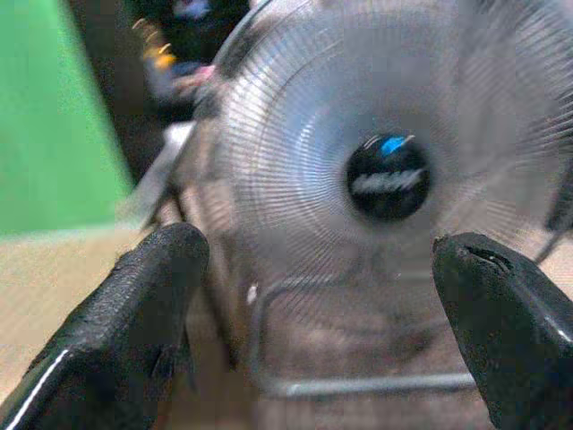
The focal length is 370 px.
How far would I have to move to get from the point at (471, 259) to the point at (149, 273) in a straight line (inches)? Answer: roughly 2.8in
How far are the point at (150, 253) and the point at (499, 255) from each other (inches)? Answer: roughly 2.9in
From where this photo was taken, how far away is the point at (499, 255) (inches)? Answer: roughly 3.1in
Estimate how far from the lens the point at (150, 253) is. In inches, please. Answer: roughly 3.1in
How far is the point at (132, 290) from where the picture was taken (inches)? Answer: roughly 2.6in
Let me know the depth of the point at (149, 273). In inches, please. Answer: roughly 2.8in
